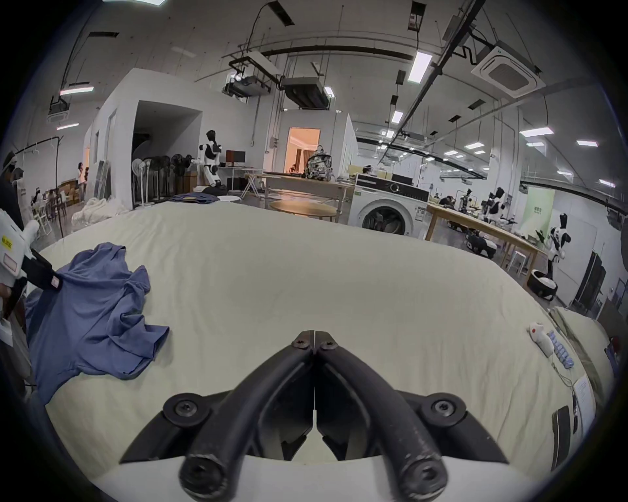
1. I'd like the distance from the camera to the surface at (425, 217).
4.4 feet
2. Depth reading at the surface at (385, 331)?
1.0 feet
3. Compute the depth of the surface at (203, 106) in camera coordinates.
10.9 feet
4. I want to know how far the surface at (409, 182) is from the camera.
22.3 feet
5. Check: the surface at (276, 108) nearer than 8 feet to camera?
No
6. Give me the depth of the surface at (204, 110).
11.3 feet
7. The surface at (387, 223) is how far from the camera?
4.8 feet
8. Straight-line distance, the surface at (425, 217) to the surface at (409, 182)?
22.3 feet
